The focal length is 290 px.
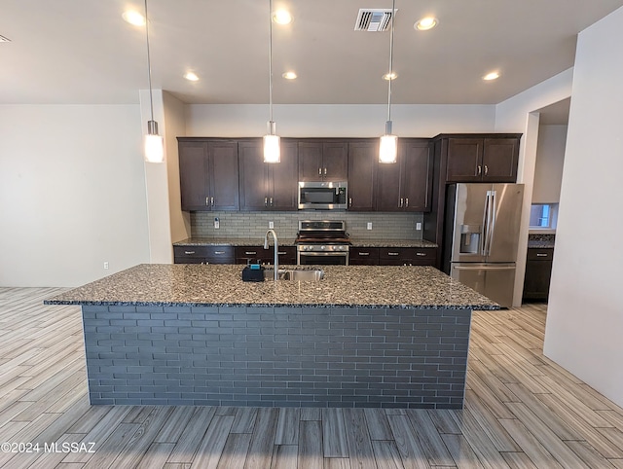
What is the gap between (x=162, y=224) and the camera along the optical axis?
13.3 ft

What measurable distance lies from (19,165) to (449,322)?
6.42 metres

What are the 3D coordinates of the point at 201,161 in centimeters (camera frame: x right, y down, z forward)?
(-166, -110, 432)

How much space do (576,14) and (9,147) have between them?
723 cm

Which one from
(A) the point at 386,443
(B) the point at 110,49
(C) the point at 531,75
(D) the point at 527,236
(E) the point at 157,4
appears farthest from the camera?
(D) the point at 527,236

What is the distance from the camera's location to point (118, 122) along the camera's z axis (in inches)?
179

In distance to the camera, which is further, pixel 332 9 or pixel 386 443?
pixel 332 9

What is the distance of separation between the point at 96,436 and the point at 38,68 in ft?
12.5

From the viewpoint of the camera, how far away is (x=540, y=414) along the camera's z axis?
2062 millimetres

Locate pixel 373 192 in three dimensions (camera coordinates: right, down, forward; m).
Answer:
(0.94, -0.64, 4.38)

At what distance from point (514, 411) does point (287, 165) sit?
3.71 metres

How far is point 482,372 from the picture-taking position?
102 inches

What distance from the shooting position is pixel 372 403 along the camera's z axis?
208 centimetres

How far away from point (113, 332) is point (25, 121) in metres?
4.68

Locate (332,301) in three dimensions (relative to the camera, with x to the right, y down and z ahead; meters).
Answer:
(0.13, 0.41, 1.76)

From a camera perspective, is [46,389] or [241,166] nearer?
[46,389]

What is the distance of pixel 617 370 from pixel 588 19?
2.73 meters

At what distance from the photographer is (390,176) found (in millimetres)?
4340

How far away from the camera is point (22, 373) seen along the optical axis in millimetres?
2506

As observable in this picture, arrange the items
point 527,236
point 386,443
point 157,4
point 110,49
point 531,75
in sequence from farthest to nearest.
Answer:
point 527,236, point 531,75, point 110,49, point 157,4, point 386,443

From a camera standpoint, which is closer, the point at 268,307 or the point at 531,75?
the point at 268,307

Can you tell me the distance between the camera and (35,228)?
472 cm

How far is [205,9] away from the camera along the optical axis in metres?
2.16
